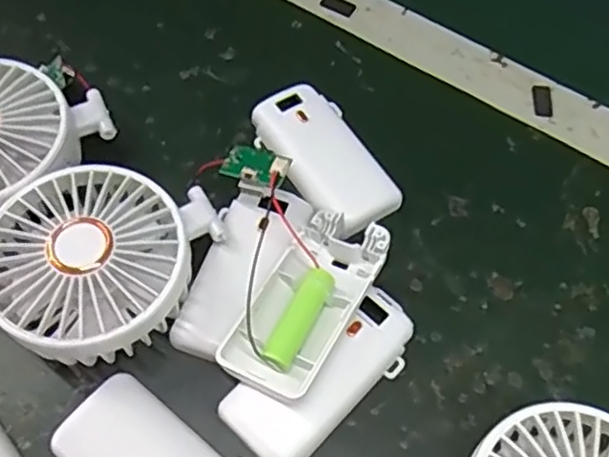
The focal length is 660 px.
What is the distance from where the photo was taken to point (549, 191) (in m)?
0.36

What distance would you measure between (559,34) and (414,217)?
21.3 centimetres

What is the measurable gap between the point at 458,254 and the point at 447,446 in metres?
0.10

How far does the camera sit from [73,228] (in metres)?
0.29

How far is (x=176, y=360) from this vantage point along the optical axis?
305mm

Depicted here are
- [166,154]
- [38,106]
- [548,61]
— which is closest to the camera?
[38,106]

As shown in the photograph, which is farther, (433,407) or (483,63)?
(483,63)

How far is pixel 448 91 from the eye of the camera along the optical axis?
0.40 m

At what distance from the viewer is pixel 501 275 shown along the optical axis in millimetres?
336

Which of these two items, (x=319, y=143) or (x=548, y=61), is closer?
(x=319, y=143)

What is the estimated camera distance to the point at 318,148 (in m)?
0.36

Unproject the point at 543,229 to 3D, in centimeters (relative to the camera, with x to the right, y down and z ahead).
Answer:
(12.8, 0.1, 35.1)

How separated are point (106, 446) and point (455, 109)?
0.26m

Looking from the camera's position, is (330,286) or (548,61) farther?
(548,61)

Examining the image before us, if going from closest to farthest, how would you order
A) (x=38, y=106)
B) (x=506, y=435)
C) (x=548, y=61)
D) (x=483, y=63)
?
(x=506, y=435), (x=38, y=106), (x=483, y=63), (x=548, y=61)

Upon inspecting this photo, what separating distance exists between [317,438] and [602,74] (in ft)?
1.10

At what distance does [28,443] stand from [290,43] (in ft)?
0.86

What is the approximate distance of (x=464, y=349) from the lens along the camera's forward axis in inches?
12.42

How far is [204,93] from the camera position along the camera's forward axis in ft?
1.27

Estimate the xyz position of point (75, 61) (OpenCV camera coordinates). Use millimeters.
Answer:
(-134, -98, 395)

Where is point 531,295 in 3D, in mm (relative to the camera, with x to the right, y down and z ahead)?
(114, 34, 330)

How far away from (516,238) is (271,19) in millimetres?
203

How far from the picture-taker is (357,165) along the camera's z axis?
355 millimetres
